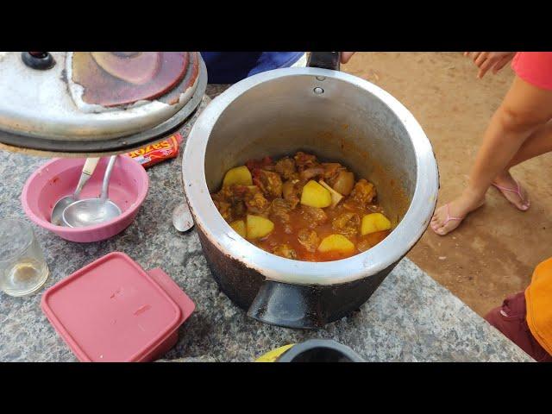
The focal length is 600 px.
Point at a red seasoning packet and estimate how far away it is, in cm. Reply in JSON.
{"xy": [157, 151], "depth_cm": 83.8}
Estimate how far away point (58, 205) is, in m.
0.763
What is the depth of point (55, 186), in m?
0.759
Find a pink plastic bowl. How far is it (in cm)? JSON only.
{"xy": [65, 185], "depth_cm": 77.1}
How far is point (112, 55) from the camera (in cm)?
46.8
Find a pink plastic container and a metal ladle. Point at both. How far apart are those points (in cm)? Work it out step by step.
Pink plastic container: at (116, 310), depth ≈ 66.2 cm
Metal ladle: at (93, 205), depth ≈ 77.4 cm
Difference across the image ≈ 13.1 cm
Depth difference = 77.4 - 66.2 = 11.2 cm
Total distance = √(difference across the image² + depth difference²) = √(13.1² + 11.2²) = 17.2 cm
